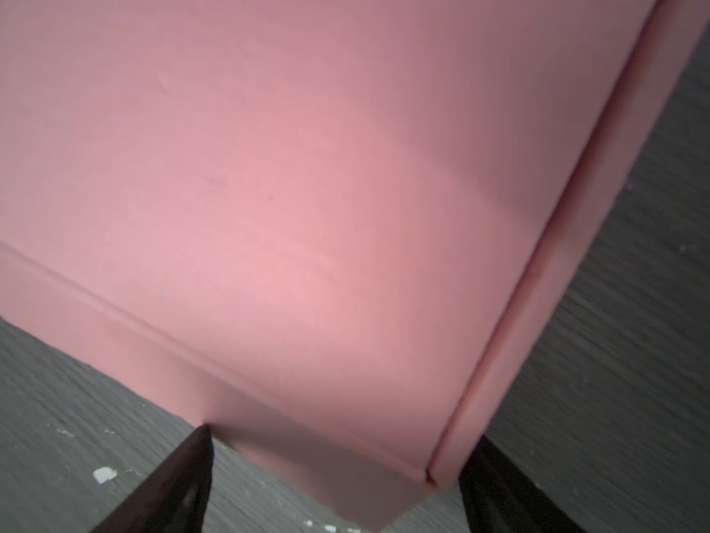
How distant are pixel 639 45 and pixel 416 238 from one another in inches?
1.86

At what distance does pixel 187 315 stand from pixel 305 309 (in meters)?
0.027

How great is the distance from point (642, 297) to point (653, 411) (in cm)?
3.4

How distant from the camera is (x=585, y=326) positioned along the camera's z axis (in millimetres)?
103

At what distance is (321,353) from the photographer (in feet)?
0.209

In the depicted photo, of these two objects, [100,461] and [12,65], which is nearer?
[12,65]

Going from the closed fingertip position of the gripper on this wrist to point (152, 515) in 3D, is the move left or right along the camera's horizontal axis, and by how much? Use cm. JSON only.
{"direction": "left", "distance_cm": 3.3}

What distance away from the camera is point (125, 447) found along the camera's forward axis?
120 mm

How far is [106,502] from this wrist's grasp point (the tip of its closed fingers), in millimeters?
114

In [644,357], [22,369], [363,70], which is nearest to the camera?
[363,70]

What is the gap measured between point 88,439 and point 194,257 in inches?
4.94

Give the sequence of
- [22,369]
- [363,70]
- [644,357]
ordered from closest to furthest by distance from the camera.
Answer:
[363,70]
[644,357]
[22,369]

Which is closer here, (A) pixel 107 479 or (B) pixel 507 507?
(B) pixel 507 507

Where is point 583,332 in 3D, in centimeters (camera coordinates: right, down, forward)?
(7.5, 2.1, 10.3)

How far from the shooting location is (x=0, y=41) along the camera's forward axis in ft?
0.192

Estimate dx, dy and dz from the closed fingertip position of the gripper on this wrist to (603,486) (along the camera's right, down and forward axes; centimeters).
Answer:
(9.0, 1.7, 1.0)

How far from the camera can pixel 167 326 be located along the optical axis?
65 millimetres

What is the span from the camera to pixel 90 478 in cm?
12.2

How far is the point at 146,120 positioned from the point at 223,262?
3.1 centimetres

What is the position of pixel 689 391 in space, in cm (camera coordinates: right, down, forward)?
(10.5, 3.7, 10.1)

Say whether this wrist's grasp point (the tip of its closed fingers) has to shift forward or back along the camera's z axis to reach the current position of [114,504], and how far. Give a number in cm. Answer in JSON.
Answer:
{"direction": "forward", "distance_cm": 2.8}

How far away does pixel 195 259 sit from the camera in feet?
0.200

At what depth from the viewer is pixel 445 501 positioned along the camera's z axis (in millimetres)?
109

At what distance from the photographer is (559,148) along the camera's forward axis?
5.6cm

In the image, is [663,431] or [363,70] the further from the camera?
[663,431]

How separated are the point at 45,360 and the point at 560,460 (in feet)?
0.684

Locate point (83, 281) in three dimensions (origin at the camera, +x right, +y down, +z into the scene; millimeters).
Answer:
(-63, 3, 65)
